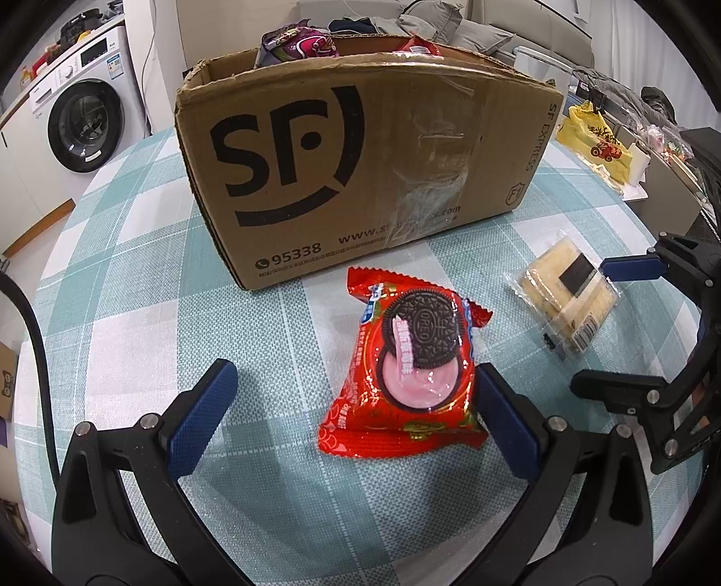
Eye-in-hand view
Prompt: Compute the depth of the cardboard box at (360, 171) in camera coordinates. Measure in centimeters. Format: JSON
Response: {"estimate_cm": 12.7}

Prompt: How far off is pixel (324, 430) from whoever took this picture, in centimeters? Format: JSON
Response: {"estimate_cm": 11.7}

Prompt: How far is pixel (478, 492) from me, looking through this camera, in centimeters? Format: JSON
Response: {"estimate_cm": 10.8}

Prompt: Tell me the distance from the viewpoint to pixel (339, 476). Measure in centimeters. Format: JSON
Response: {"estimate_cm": 11.4}

